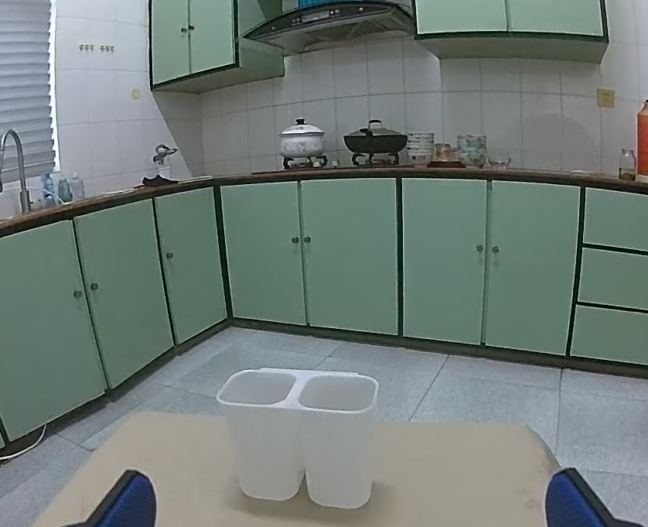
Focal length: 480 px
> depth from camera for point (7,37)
approximately 167.0 centimetres
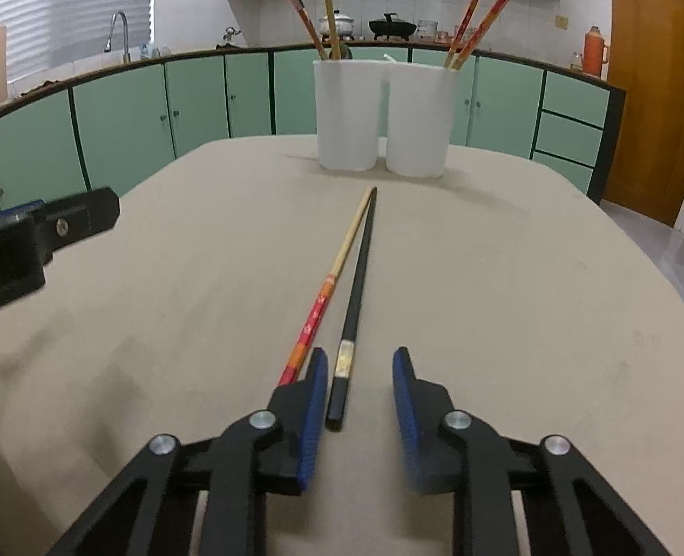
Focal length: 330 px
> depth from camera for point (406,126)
approximately 31.1 centimetres
